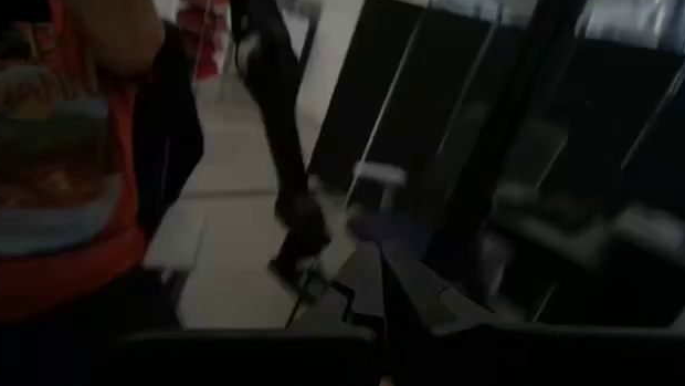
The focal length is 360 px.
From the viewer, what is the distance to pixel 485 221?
1.343ft

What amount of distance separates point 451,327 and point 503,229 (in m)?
0.839

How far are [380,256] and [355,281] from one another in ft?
0.057

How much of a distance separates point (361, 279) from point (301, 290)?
594mm

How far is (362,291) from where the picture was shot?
0.073 meters

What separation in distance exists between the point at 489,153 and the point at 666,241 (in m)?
0.578

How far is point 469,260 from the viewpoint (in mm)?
419

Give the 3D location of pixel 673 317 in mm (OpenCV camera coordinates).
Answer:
(579, 218, 621)

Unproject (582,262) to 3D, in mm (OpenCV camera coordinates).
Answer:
(483, 140, 714)

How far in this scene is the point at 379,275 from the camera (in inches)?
3.22

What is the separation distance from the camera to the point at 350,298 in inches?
2.75

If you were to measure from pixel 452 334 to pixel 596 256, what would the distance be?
859 millimetres

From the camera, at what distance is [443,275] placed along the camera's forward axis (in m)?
0.435

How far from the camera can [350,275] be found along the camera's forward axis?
3.14 inches

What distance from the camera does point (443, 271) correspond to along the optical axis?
1.424 ft

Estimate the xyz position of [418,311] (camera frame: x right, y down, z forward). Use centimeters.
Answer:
(1.4, 2.2, 6.5)

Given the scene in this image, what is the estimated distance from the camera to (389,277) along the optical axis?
8.4 cm
